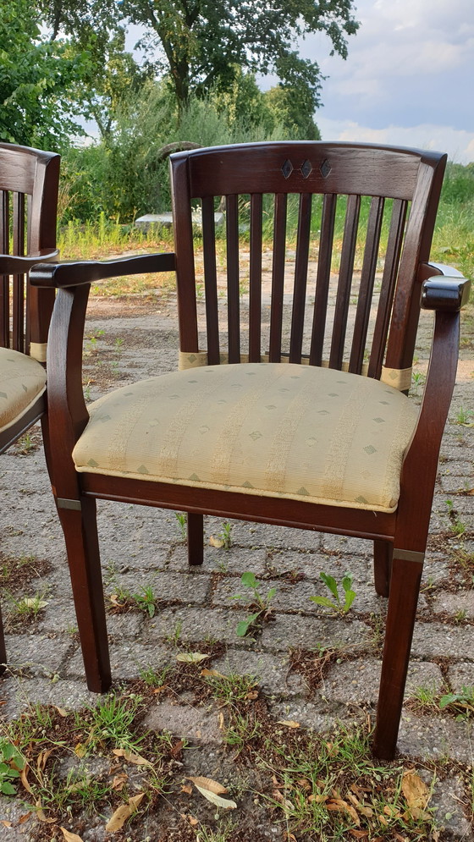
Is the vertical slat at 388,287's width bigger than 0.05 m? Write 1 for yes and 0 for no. 0
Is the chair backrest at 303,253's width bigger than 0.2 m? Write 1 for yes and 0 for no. 1
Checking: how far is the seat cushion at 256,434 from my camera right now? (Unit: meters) 1.42
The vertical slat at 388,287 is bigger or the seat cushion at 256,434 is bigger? seat cushion
